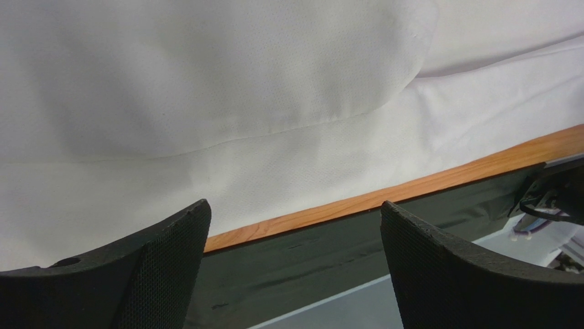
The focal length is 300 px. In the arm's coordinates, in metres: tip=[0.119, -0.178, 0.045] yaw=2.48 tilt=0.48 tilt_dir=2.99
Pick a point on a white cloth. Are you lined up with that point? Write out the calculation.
White cloth: at (228, 102)
Spot straight below the gripper: (266, 160)
Error right in the picture ≈ -0.018 m
Error up in the picture ≈ 0.041 m
Picture right, in the arm's axes = (cos(yaw), sin(yaw)) = (cos(2.48), sin(2.48)) = (-0.789, 0.614)
Picture up, in the arm's axes = (-sin(yaw), cos(yaw)) = (-0.614, -0.789)
Move = error right · picture right + error up · picture up = -0.018 · (-0.789, 0.614) + 0.041 · (-0.614, -0.789) = (-0.011, -0.043) m
Goal = tip + move = (0.119, -0.178) + (-0.011, -0.043) = (0.108, -0.221) m
Length of the move = √((-0.011)² + (-0.043)²) = 0.044 m
Lined up (within 0.02 m)? 0.044 ≥ 0.02, so no
